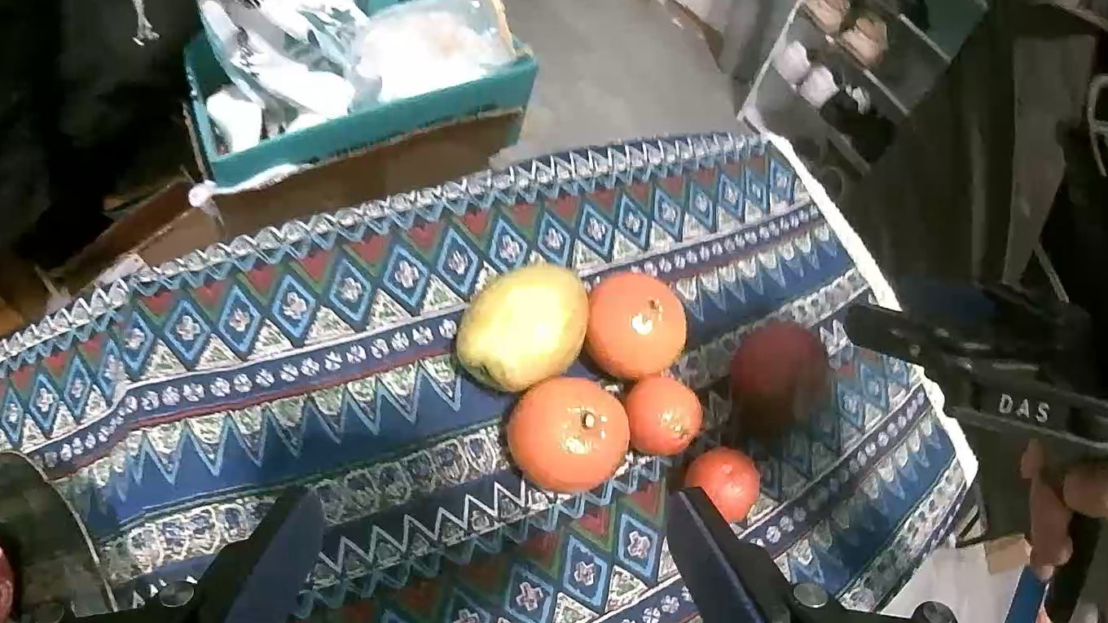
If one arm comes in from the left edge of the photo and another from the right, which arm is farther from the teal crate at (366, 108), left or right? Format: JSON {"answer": "right"}
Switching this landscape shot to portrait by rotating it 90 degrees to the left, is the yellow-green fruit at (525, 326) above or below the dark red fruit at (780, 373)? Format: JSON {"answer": "below"}
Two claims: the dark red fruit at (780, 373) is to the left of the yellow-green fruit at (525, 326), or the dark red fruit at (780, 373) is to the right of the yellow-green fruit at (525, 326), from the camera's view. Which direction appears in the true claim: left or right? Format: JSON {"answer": "right"}
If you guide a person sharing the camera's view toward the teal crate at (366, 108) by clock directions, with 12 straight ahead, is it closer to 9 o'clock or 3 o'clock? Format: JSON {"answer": "9 o'clock"}
